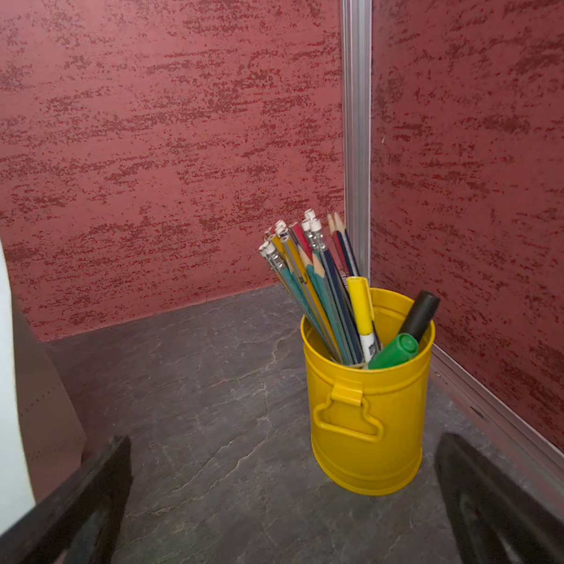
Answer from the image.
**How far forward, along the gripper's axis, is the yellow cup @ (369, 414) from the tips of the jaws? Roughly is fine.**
8 centimeters.

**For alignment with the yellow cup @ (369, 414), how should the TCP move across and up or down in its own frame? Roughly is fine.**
6 centimeters to the right, then 8 centimeters down.

